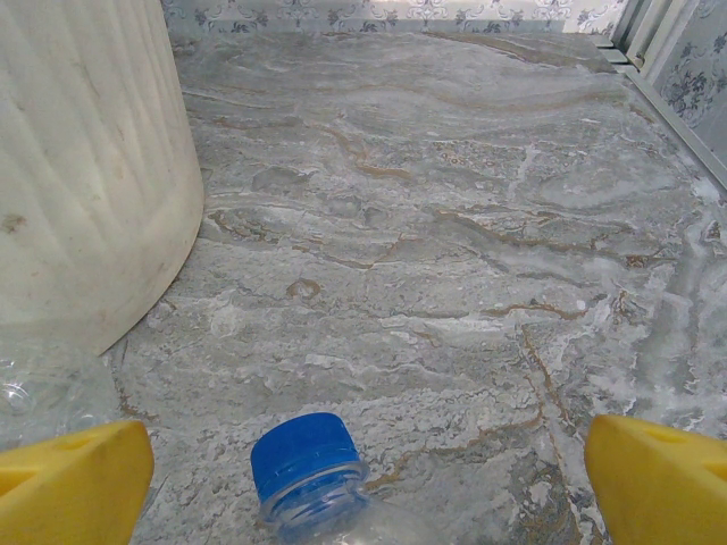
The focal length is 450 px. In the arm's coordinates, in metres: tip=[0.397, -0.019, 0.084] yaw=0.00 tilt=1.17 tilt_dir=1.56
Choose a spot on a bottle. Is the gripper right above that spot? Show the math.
Bottle: pixel (309, 470)
Where the gripper would land: (366, 494)
Gap right in the picture ≈ -0.016 m
Gap up in the picture ≈ 0.003 m
Picture right, in the arm's axes = (cos(yaw), sin(yaw)) = (cos(0.00), sin(0.00)) = (1.000, 0.000)
Picture up, in the arm's axes = (-sin(yaw), cos(yaw)) = (0.000, 1.000)
Move = gap right · picture right + gap up · picture up = -0.016 · (1.000, 0.000) + 0.003 · (0.000, 1.000) = (-0.016, 0.003) m
Target = tip + move = (0.397, -0.019) + (-0.016, 0.003) = (0.381, -0.016) m
Distance to move = √((-0.016)² + 0.003²) = 0.016 m
Lined up (within 0.02 m)? 0.016 < 0.02, so yes
